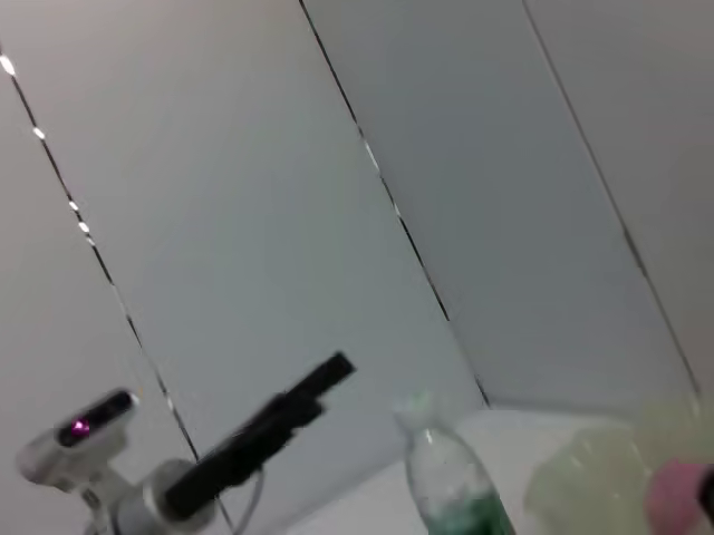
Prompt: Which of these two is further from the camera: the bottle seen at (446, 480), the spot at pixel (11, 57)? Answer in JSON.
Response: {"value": "spot at pixel (11, 57)"}

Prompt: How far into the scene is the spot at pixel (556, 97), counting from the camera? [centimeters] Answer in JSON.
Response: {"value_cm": 64.3}

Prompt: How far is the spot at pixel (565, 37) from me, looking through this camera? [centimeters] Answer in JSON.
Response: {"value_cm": 60.6}

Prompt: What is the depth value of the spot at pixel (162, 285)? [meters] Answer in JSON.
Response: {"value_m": 0.863}

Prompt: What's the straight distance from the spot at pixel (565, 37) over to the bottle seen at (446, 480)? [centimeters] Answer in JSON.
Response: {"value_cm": 39.7}

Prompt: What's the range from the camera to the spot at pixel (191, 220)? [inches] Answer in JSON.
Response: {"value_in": 34.9}

